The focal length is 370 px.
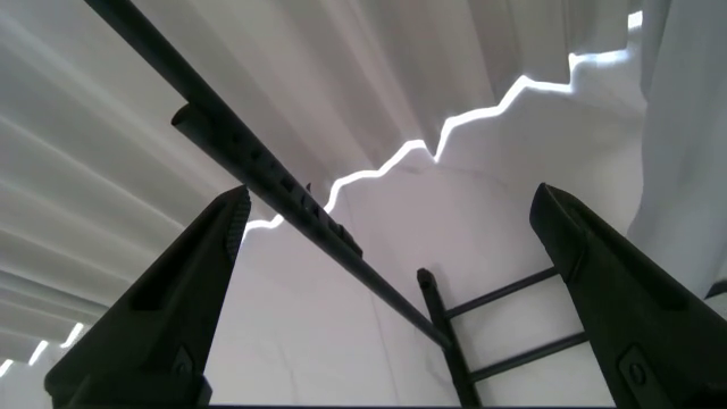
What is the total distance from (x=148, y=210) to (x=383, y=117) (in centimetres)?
74.9

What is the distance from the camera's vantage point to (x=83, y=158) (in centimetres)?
93.3

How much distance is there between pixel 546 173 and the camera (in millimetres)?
916

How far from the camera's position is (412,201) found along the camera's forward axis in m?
1.05

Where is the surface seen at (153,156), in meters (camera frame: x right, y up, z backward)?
(-0.559, 0.134, -0.992)

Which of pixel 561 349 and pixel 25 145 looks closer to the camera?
pixel 561 349

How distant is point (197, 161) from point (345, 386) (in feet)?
2.33

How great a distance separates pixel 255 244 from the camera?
1251 millimetres

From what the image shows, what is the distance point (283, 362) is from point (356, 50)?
2.652 ft

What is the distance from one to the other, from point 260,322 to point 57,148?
26.69 inches

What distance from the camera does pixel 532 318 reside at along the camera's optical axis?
751 millimetres

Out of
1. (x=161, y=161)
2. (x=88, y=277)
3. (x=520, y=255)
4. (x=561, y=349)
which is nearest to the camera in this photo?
(x=561, y=349)

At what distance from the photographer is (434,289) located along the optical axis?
2.818 ft

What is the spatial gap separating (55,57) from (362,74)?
0.67 meters

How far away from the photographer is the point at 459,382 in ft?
2.33

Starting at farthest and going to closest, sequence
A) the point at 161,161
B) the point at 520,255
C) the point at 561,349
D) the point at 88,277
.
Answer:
the point at 88,277 > the point at 161,161 > the point at 520,255 > the point at 561,349

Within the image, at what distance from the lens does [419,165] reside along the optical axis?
43.99 inches

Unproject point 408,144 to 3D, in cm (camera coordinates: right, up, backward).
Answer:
(14.6, 18.8, -114.3)

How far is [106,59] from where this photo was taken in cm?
79.1

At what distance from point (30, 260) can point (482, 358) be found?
1301mm

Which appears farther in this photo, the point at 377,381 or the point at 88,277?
the point at 88,277

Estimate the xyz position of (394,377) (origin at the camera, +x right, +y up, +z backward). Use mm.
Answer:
(74, -376, -804)
